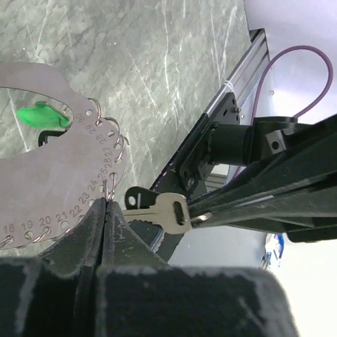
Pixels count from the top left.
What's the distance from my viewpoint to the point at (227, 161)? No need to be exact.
48 cm

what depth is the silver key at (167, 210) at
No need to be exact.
18 cm

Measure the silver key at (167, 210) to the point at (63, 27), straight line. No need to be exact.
20 cm

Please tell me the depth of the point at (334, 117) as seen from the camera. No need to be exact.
19 cm

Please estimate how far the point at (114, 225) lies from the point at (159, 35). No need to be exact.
33 cm

